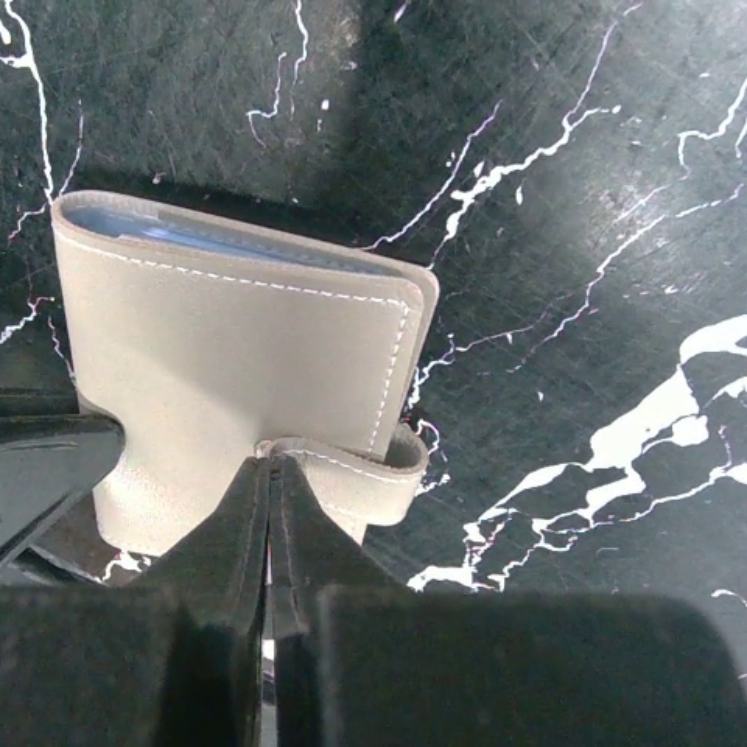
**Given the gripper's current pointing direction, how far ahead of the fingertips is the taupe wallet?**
~0.014 meters

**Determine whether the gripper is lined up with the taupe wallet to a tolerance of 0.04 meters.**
Yes

